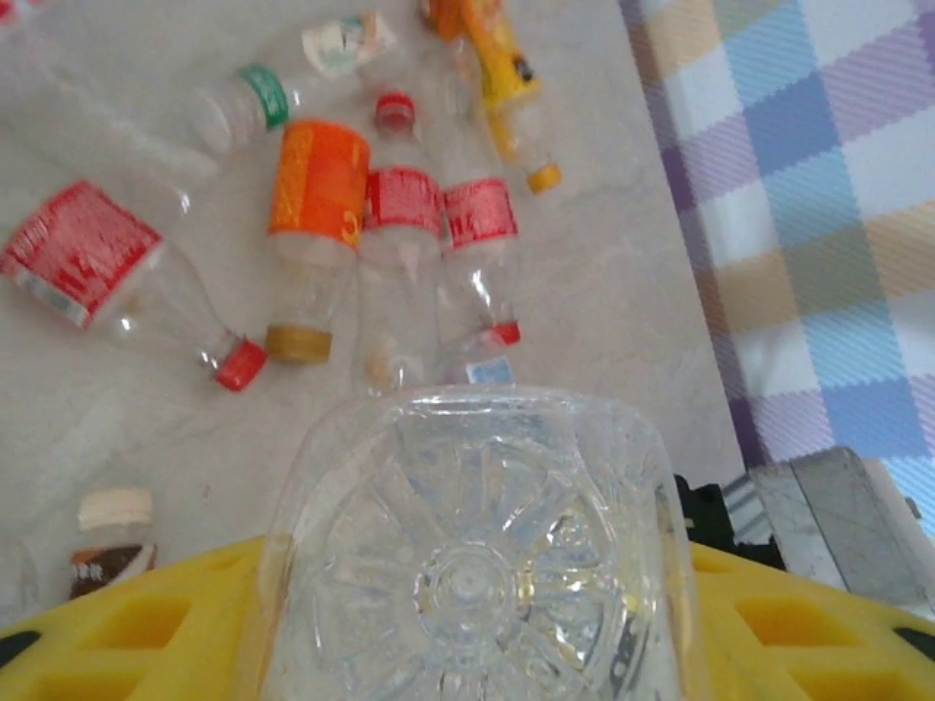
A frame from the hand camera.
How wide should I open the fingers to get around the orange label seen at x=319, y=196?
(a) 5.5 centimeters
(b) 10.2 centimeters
a
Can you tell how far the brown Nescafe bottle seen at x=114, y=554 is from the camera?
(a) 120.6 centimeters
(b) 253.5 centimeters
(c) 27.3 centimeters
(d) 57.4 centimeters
c
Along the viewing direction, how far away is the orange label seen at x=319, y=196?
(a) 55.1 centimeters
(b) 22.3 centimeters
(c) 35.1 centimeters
c
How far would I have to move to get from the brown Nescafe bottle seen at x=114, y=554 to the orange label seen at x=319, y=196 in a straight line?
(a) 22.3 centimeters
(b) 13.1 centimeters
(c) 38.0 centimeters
a
